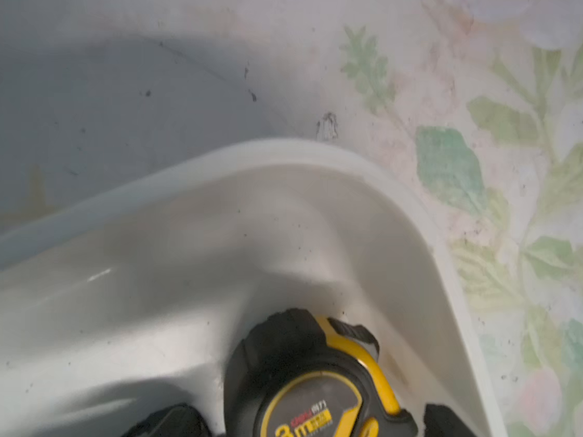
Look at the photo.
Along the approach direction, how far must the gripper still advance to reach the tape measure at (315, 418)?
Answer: 1.5 centimetres
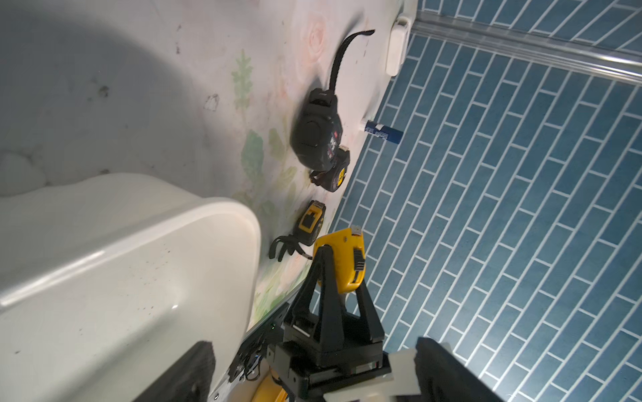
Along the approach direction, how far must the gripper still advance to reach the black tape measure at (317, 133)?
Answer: 19.3 centimetres
